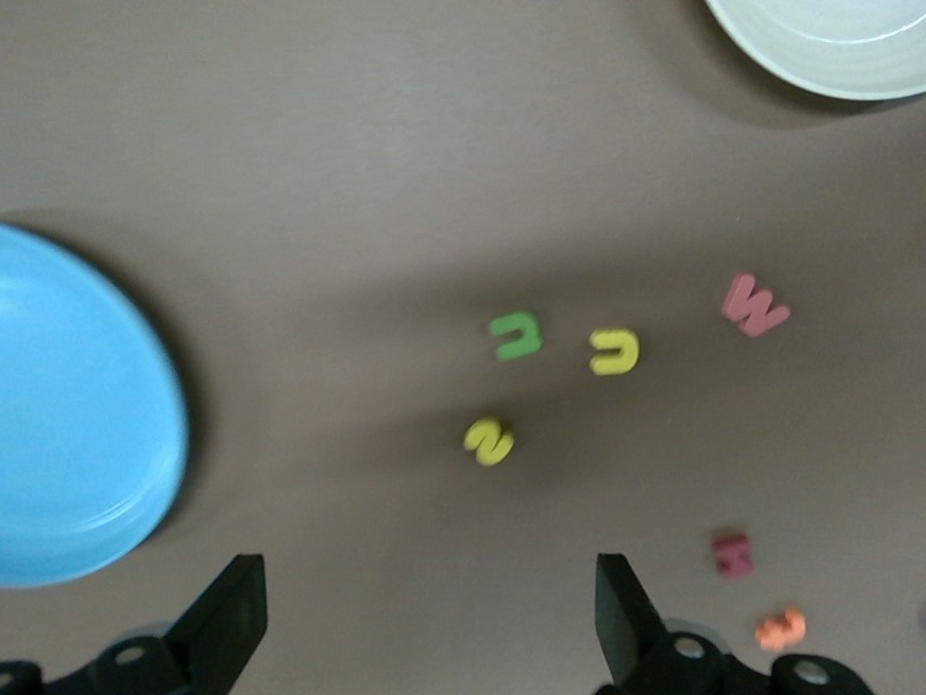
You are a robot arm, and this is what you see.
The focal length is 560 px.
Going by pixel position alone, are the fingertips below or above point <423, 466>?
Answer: below
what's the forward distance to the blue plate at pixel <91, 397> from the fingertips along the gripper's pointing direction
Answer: 136 mm
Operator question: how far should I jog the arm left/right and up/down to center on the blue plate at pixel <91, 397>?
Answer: 191 mm left, then 27 mm up
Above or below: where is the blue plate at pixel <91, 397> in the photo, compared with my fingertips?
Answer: above
